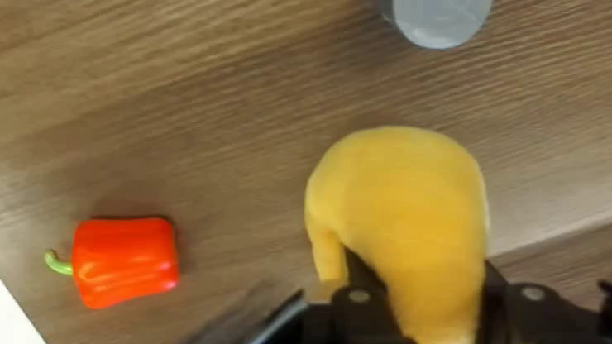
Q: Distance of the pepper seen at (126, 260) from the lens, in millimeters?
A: ~350 millimeters
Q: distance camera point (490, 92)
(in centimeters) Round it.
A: ~35 centimeters
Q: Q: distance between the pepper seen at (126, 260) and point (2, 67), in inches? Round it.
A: ~5 inches
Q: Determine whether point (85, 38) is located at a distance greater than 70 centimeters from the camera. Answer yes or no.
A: No
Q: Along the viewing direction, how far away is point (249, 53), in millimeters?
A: ~330 millimeters
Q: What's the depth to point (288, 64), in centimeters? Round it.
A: ~33 centimeters
